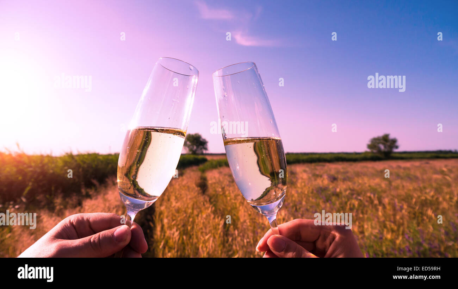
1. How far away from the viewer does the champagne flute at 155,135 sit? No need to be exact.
19 cm
